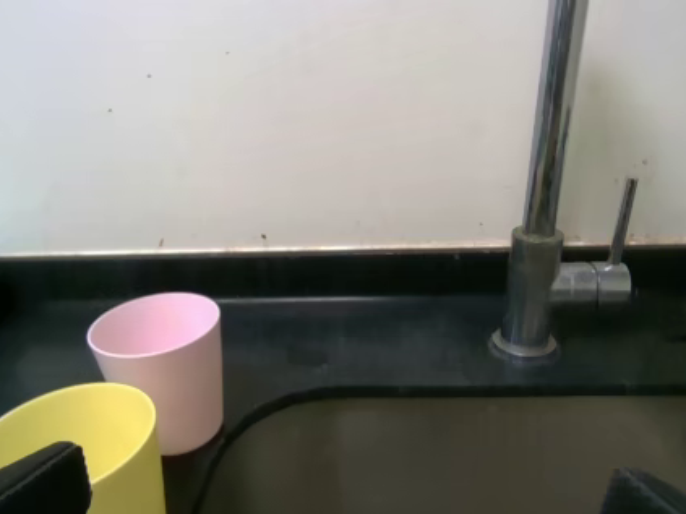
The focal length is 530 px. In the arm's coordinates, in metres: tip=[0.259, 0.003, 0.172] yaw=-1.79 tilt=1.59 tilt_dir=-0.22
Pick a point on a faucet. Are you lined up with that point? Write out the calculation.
Faucet: pixel (542, 195)
Going straight down, the gripper lands: below the image
Offset right in the image ≈ 0.128 m
Offset up in the image ≈ 0.288 m
Image right, in the arm's axes = (cos(yaw), sin(yaw)) = (cos(-1.79), sin(-1.79)) = (-0.217, -0.976)
Image up, in the arm's axes = (-sin(yaw), cos(yaw)) = (0.976, -0.217)
Move = offset right * image right + offset up * image up = 0.128 * (-0.217, -0.976) + 0.288 * (0.976, -0.217) = (0.253, -0.187) m
Goal = tip + move = (0.259, 0.003) + (0.253, -0.187) = (0.512, -0.184) m
Length of the move = sqrt(0.253^2 + (-0.187)^2) = 0.315 m
Lined up (within 0.02 m)? 0.315 >= 0.02, so no
